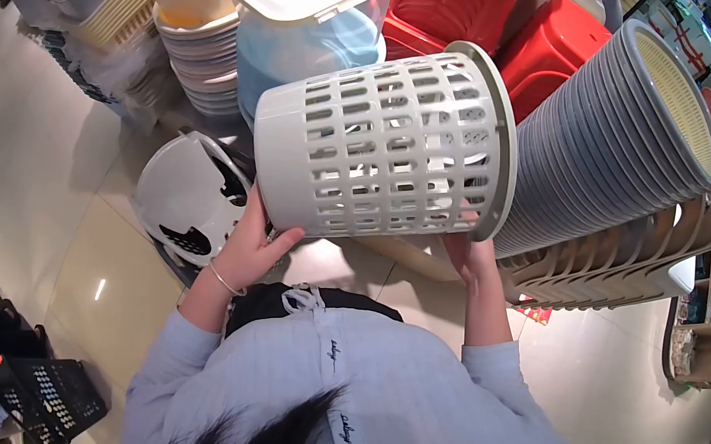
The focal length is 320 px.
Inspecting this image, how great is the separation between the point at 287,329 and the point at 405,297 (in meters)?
1.14

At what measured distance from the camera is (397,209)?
304 mm

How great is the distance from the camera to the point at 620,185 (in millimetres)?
308

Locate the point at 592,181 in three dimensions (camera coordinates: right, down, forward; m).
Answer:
(0.334, -0.051, 0.348)

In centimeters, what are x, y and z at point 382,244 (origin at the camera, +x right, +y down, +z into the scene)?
(12.2, 10.2, 142.9)

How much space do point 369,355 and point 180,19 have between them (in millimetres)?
826

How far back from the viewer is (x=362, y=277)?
4.596 ft

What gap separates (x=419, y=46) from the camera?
68.2cm

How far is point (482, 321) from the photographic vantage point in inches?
15.79

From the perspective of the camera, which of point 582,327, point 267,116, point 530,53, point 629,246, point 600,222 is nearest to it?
point 267,116

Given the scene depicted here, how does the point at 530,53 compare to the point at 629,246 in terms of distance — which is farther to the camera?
the point at 530,53

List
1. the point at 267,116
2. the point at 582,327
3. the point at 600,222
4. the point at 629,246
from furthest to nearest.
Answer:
the point at 582,327 → the point at 629,246 → the point at 600,222 → the point at 267,116

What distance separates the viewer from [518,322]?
146.4cm

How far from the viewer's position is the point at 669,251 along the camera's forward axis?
38.2 cm

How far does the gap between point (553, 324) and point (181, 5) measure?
2121 mm

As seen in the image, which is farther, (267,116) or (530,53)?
(530,53)

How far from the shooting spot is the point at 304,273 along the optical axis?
4.430ft

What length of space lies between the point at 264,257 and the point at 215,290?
0.07 m

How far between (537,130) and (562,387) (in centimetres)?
187.5

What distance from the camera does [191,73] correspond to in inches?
29.36

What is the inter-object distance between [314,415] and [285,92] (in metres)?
0.30

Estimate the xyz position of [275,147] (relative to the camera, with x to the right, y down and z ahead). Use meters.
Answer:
(-0.076, -0.069, 0.283)
